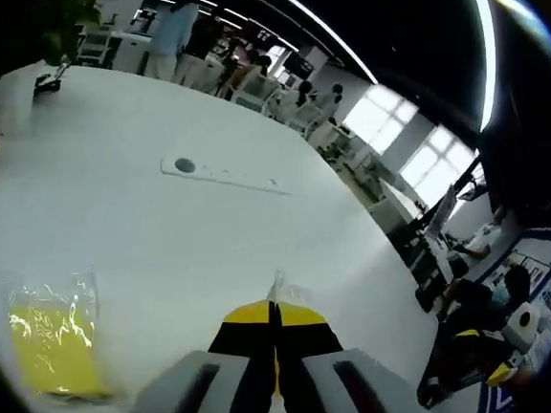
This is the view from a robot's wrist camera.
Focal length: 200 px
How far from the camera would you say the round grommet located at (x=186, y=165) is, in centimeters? That's 34.2 cm.
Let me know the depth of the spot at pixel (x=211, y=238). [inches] Close to 10.4 in.
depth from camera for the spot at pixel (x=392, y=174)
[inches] Close to 163.8 in.
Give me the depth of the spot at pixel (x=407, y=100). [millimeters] Somewhere near 3882 mm.
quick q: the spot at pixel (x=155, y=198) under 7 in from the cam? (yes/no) No.
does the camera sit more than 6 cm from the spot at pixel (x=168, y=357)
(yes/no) Yes.
